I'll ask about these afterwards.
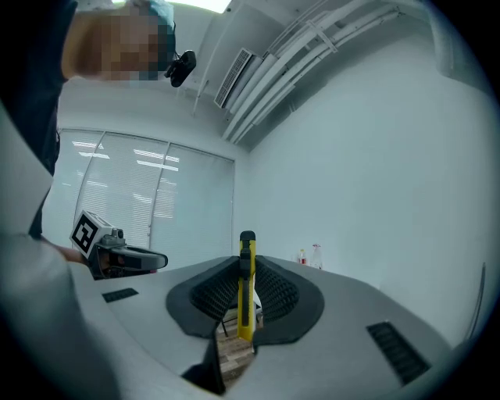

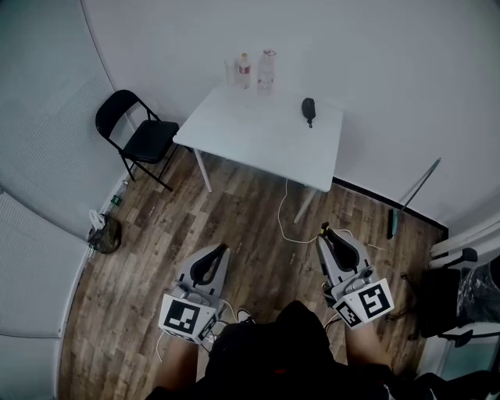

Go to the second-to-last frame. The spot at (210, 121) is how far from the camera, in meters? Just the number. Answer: 2.01
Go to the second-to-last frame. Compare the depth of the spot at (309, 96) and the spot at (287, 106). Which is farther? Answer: spot at (287, 106)
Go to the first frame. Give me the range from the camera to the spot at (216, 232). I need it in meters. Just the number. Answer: 1.61
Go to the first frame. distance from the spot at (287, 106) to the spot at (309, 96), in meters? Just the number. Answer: 0.40
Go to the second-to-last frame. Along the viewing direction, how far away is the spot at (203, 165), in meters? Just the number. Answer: 1.75
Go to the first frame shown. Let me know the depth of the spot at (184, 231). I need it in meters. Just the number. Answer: 1.39
